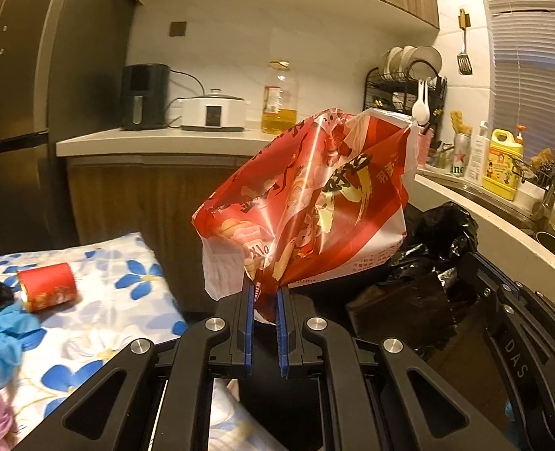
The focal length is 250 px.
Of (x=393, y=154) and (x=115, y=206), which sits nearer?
(x=393, y=154)

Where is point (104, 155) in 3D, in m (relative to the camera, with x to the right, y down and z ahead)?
(-0.548, -0.220, 0.621)

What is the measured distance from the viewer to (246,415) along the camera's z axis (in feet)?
0.593

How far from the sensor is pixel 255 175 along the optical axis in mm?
134

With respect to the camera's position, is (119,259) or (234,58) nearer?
(119,259)

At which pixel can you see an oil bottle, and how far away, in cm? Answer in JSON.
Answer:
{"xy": [281, 98], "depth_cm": 94.8}

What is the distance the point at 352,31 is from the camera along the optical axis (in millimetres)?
1014

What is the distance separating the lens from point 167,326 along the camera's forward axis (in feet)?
0.853

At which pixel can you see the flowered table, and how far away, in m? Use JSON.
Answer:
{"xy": [115, 315], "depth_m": 0.248}

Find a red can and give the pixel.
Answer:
(50,286)

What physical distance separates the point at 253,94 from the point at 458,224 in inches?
47.14

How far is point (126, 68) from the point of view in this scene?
29.60 inches

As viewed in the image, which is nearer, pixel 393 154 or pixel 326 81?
pixel 393 154

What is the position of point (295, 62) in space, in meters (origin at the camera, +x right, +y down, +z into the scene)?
(0.101, -0.841, 1.074)

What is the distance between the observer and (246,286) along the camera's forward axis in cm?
10.1

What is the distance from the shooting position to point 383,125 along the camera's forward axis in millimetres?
106

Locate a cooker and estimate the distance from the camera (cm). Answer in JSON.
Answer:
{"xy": [213, 113], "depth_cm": 83.7}

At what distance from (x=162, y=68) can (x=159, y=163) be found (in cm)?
54.7

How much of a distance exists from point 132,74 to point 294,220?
1.098m

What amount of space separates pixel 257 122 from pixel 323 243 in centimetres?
118.0

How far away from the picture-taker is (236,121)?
91.5cm
